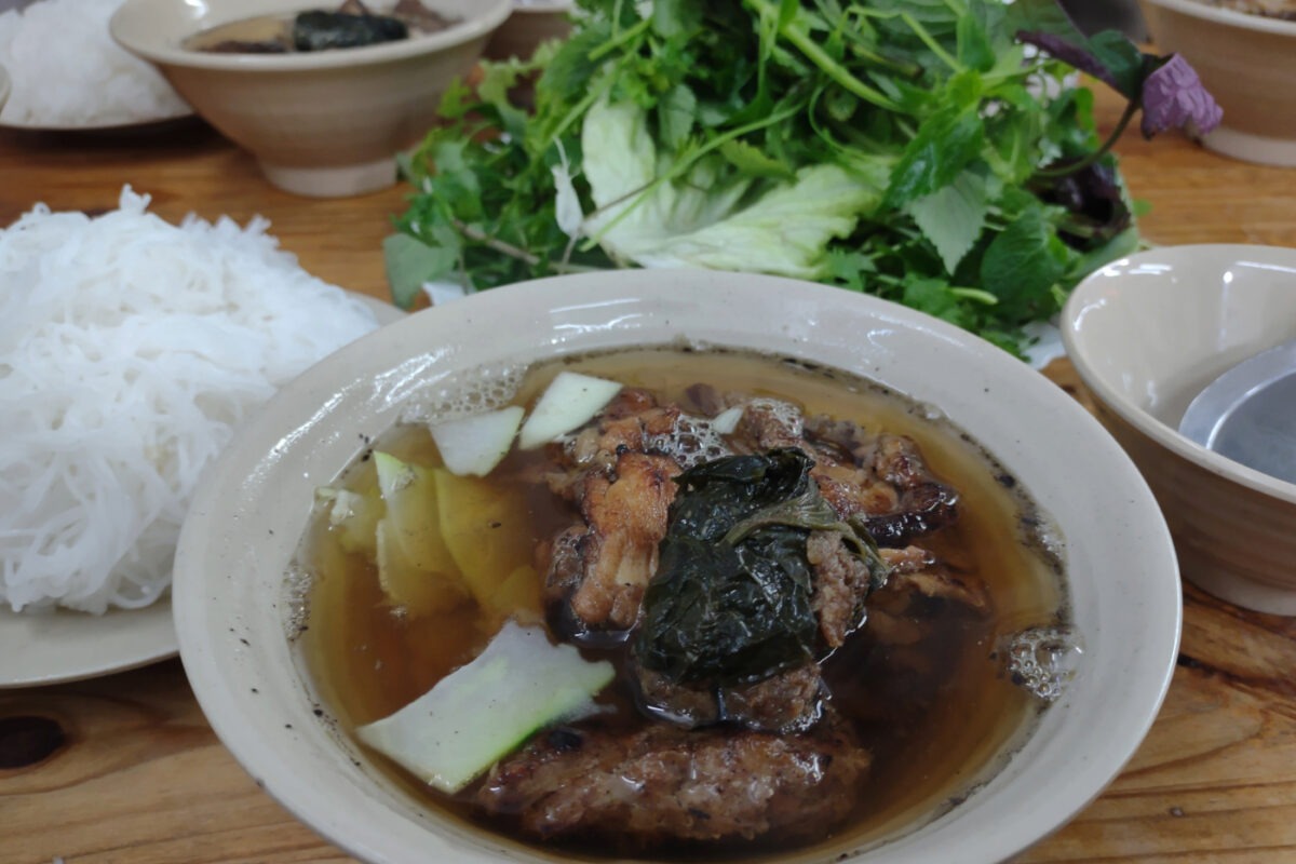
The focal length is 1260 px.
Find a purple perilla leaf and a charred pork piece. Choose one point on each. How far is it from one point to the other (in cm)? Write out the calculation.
Purple perilla leaf: pixel (1068, 54), depth ~ 37.1 cm
Charred pork piece: pixel (678, 786), depth ~ 21.7 cm
Difference across the image ~ 20.9 cm
Depth difference = 37.1 - 21.7 = 15.4 cm
Distance = sqrt(difference across the image**2 + depth difference**2) = sqrt(20.9**2 + 15.4**2) = 26.0 cm
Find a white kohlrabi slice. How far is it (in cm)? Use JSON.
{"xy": [487, 709], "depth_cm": 23.1}
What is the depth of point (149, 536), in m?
0.283
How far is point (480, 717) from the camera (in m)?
0.229
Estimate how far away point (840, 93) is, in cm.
40.1
